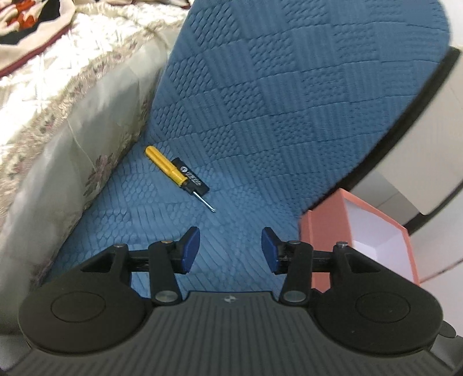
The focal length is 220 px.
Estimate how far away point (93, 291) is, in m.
0.05
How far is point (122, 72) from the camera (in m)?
0.24
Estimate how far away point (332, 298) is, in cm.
5.6
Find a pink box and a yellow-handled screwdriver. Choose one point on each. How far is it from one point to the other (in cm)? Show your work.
Pink box: at (343, 217), depth: about 35.9 cm
Yellow-handled screwdriver: at (166, 166), depth: about 35.6 cm
Difference in the image plane: about 32.9 cm
Depth difference = 35.9 - 35.6 = 0.3 cm
Straight-line distance = sqrt(difference in the image plane^2 + depth difference^2) = sqrt(32.9^2 + 0.3^2) = 32.9 cm
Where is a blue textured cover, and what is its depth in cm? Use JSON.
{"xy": [275, 97], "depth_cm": 30.6}
